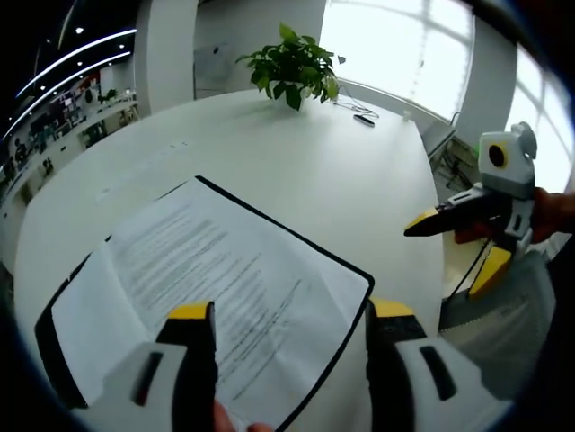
The camera is separated from the printed page at (225, 271) by 179 millimeters.
The camera is separated from the point at (400, 258) by 223 millimeters.
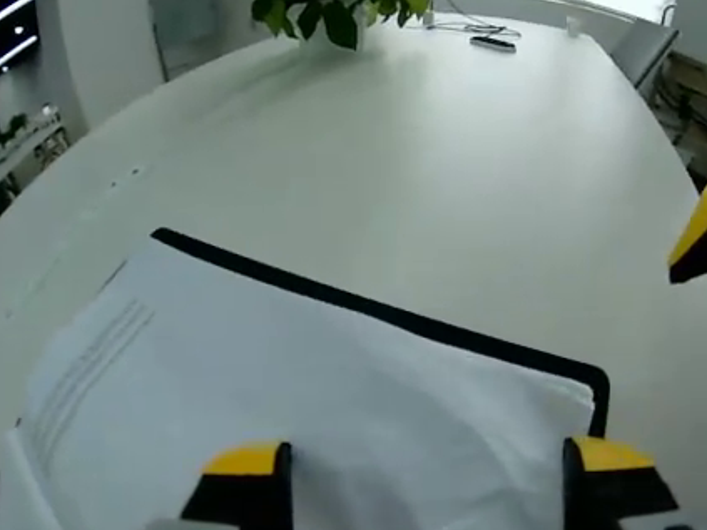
The camera is separated from the page at (308, 387) by 138 millimeters.
The camera is separated from the point at (478, 178) by 244 millimeters.
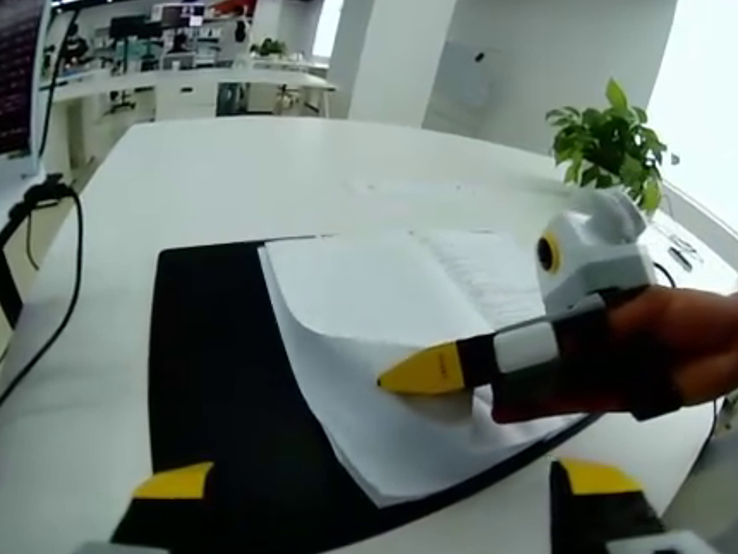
The camera is separated from the black cover at (218, 409) by 217 millimeters.
The camera is separated from the page at (371, 295) by 345 millimeters.
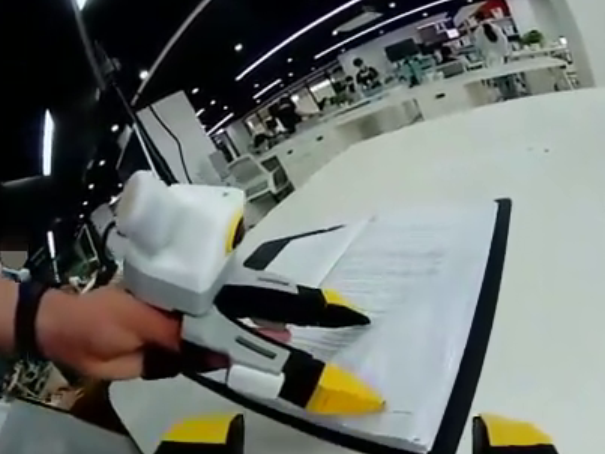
The camera is separated from the point at (302, 175) by 3037 millimeters.
The camera is separated from the folder at (481, 322) by 200 millimeters.
